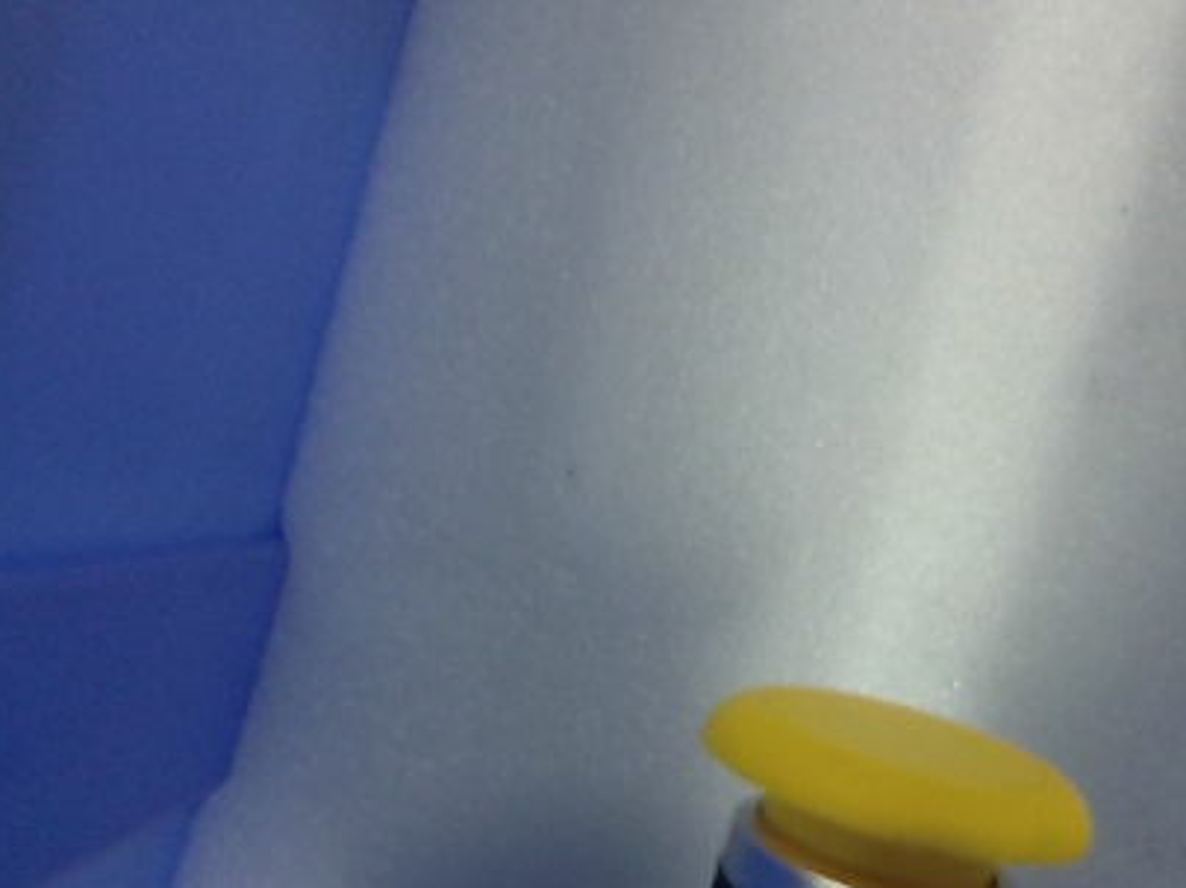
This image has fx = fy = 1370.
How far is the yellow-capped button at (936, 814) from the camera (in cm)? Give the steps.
Actual size ≈ 4.5 cm
Opposite edges: (703, 737), (1072, 860)
Size in pixels = √((1072 − 703)² + (860 − 737)²) = 389 px
Distance = focal length × actual size ÷ size in pixels = 1370 × 4.5 ÷ 389 = 15.8 cm
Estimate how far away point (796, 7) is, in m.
0.187
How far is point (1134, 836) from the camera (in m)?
0.194
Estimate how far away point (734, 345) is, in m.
0.189
